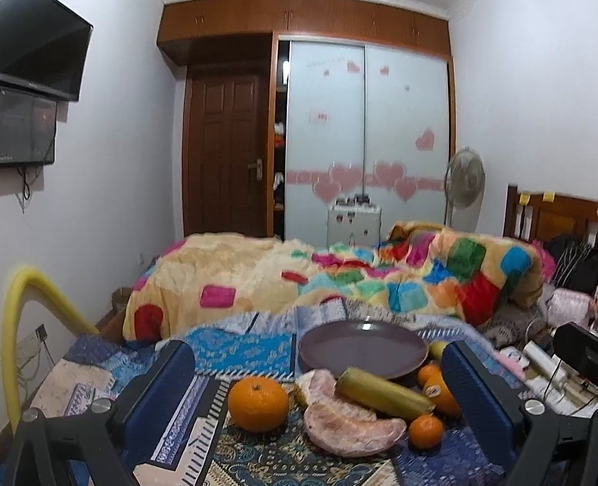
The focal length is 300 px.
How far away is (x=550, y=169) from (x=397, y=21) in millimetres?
1808

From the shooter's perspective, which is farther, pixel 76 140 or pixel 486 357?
pixel 76 140

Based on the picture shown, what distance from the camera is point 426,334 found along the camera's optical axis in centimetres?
47.0

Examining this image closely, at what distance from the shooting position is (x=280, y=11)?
1.907m

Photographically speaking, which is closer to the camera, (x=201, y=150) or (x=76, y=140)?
(x=76, y=140)

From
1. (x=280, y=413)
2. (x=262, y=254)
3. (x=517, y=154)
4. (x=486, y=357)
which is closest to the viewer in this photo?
(x=280, y=413)

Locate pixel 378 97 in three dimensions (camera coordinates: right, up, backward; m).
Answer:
(0.622, 1.186, -2.140)

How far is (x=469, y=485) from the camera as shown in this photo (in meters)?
0.167

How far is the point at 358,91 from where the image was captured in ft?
6.999

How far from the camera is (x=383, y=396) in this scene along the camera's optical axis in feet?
0.921

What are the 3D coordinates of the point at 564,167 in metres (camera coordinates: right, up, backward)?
(1.376, 0.429, -1.054)

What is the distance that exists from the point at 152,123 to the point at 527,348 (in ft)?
9.115

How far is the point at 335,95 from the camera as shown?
2.144m

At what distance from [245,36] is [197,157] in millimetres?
1266

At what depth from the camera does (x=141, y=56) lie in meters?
1.711

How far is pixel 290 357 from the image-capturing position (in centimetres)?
43.1

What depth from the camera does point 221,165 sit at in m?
2.780

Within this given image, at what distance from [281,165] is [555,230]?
6.396 feet

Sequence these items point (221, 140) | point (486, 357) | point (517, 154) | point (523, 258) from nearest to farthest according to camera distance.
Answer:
1. point (486, 357)
2. point (523, 258)
3. point (517, 154)
4. point (221, 140)

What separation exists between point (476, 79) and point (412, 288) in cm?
201.8

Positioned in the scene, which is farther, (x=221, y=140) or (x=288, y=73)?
(x=221, y=140)

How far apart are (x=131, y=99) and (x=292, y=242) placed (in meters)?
1.652

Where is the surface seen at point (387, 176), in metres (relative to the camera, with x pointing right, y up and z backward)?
(0.699, 0.536, -2.268)
